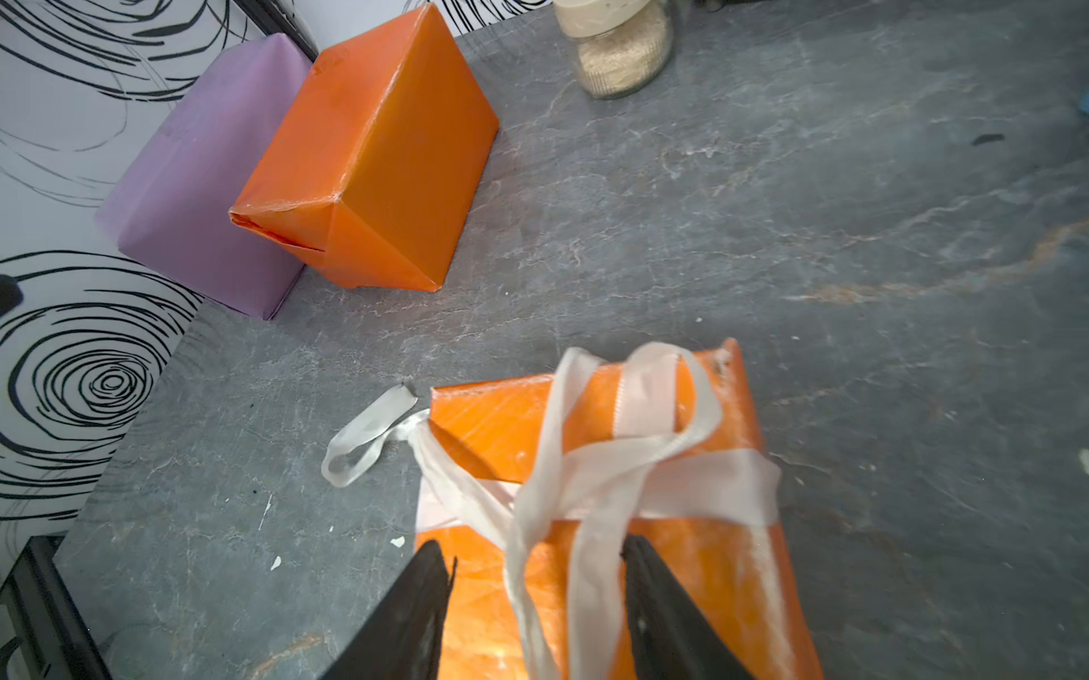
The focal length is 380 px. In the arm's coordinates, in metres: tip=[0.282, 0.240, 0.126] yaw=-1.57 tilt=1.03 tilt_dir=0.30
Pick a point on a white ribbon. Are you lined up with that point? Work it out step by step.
White ribbon: pixel (614, 480)
Spot straight below the gripper: (567, 556)
Error right in the image ≈ 0.014 m
Error up in the image ≈ 0.020 m
Image right, in the arm's axes = (cos(yaw), sin(yaw)) = (cos(-1.57), sin(-1.57)) = (0.001, -1.000)
Image up, in the arm's axes = (-sin(yaw), cos(yaw)) = (1.000, 0.001)
Move = error right × image right + error up × image up = 0.014 × (0.001, -1.000) + 0.020 × (1.000, 0.001) = (0.020, -0.014) m
Goal = tip + move = (0.282, 0.240) + (0.020, -0.014) = (0.302, 0.226) m
Distance to move = √(0.020² + (-0.014)²) = 0.024 m
Lined up (within 0.02 m)? 0.024 ≥ 0.02, so no
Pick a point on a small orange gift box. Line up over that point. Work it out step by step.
Small orange gift box: pixel (727, 560)
Spot straight below the gripper: (567, 556)
Error right in the image ≈ 0.043 m
Error up in the image ≈ -0.001 m
Image right, in the arm's axes = (cos(yaw), sin(yaw)) = (cos(-1.57), sin(-1.57)) = (0.001, -1.000)
Image up, in the arm's axes = (-sin(yaw), cos(yaw)) = (1.000, 0.001)
Move = error right × image right + error up × image up = 0.043 × (0.001, -1.000) + (-0.001) × (1.000, 0.001) = (-0.001, -0.043) m
Goal = tip + move = (0.282, 0.240) + (-0.001, -0.043) = (0.281, 0.197) m
Distance to move = √((-0.001)² + (-0.043)²) = 0.043 m
Lined up before moving (within 0.02 m)? 0.043 ≥ 0.02, so no
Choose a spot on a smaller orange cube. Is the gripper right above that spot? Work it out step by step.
Smaller orange cube: pixel (361, 187)
Spot straight below the gripper: (567, 556)
Error right in the image ≈ -0.132 m
Error up in the image ≈ 0.196 m
Image right, in the arm's axes = (cos(yaw), sin(yaw)) = (cos(-1.57), sin(-1.57)) = (0.001, -1.000)
Image up, in the arm's axes = (-sin(yaw), cos(yaw)) = (1.000, 0.001)
Move = error right × image right + error up × image up = -0.132 × (0.001, -1.000) + 0.196 × (1.000, 0.001) = (0.196, 0.132) m
Goal = tip + move = (0.282, 0.240) + (0.196, 0.132) = (0.478, 0.372) m
Distance to move = √(0.196² + 0.132²) = 0.236 m
Lined up (within 0.02 m)? 0.236 ≥ 0.02, so no
